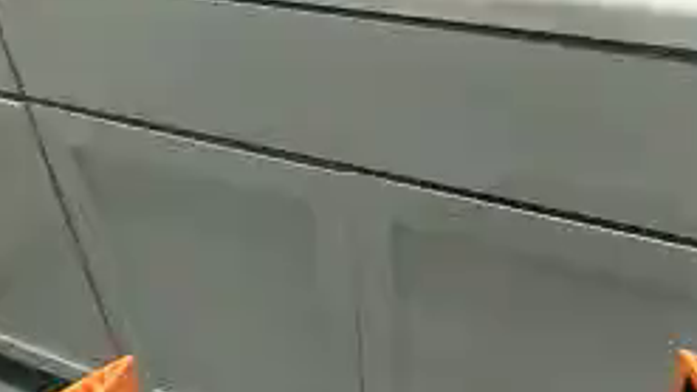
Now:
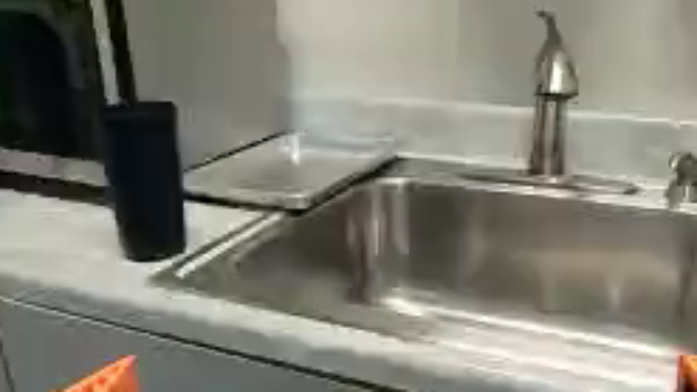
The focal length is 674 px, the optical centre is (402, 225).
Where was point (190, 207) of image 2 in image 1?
out of view
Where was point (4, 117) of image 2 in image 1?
out of view
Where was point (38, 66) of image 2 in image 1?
out of view
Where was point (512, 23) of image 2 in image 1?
out of view
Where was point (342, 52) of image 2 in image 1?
out of view
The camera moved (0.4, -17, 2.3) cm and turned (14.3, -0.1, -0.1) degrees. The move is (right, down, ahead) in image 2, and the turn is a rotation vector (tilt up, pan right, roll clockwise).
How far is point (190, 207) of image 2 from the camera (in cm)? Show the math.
Match in image 1: out of view, so can't triangulate
Depth ≈ 87.7 cm
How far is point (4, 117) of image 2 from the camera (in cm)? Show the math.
Match in image 1: out of view, so can't triangulate
Depth ≈ 93.9 cm
